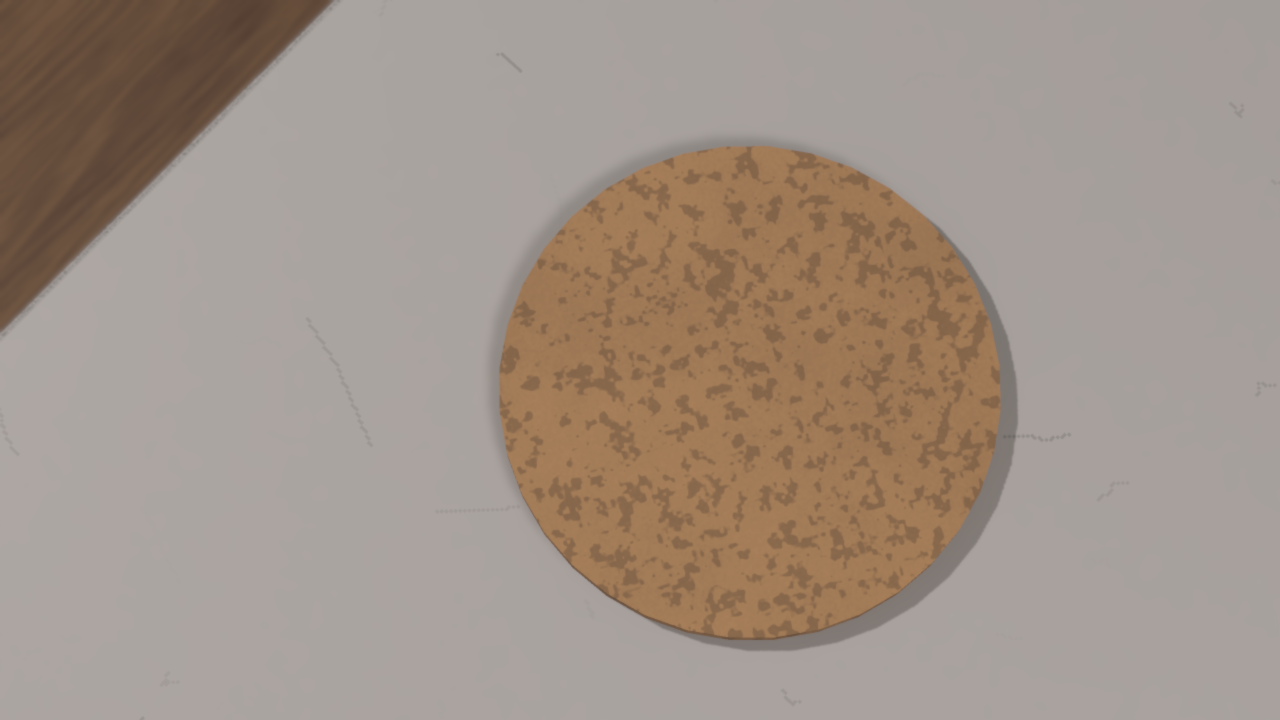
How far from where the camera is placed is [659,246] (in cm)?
59.1

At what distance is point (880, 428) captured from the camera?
1.917ft

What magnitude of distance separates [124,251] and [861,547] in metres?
0.15

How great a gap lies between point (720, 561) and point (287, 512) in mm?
82

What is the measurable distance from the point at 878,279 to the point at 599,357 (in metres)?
0.06

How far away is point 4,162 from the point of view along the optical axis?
1.54 metres

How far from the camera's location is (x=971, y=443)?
0.58m

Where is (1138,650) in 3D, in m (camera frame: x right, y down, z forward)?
(0.093, 0.054, 0.580)

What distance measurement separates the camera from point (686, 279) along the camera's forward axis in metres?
0.59

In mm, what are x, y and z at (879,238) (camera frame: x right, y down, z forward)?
(45, -23, 592)

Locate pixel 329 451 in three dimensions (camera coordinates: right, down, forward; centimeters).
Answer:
(-5.8, 1.7, 58.7)

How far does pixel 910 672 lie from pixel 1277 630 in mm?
69

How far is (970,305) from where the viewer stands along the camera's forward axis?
58.9 centimetres

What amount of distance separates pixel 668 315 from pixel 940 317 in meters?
0.05

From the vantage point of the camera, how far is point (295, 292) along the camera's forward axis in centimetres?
59.3

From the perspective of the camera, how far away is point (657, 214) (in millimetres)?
592

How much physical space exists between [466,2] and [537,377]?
77 mm

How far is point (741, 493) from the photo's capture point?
0.58 m
